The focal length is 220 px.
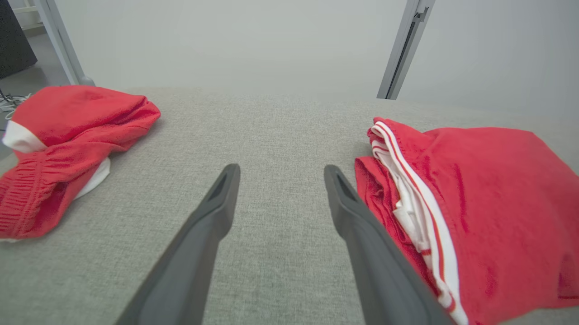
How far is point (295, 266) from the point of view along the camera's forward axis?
0.487 feet

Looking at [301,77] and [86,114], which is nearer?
[86,114]

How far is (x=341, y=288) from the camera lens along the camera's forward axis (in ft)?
0.459

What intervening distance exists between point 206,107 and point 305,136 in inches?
6.38

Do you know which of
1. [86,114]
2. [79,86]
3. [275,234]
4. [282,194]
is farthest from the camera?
[79,86]

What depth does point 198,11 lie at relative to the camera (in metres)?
0.586

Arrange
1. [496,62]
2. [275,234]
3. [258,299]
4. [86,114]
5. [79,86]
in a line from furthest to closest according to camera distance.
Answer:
[496,62], [79,86], [86,114], [275,234], [258,299]

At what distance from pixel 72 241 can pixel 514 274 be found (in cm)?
30.3

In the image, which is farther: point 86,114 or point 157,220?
point 86,114

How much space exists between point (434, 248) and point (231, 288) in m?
0.130

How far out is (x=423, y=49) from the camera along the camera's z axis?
1.990 ft

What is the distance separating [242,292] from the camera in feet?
0.445

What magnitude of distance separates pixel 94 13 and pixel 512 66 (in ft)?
3.975

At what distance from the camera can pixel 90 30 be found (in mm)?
631

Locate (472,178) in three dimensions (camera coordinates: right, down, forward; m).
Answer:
(0.150, 0.018, 0.176)

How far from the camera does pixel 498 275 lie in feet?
0.429

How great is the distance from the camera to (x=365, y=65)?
0.644 meters

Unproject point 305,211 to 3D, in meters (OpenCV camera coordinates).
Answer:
(0.014, 0.045, 0.182)

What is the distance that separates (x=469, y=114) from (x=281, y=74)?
1.625 feet

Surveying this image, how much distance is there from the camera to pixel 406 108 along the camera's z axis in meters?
0.337

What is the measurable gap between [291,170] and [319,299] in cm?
11.4

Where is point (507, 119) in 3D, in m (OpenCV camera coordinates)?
(0.345, -0.059, 0.333)

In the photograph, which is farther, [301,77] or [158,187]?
[301,77]
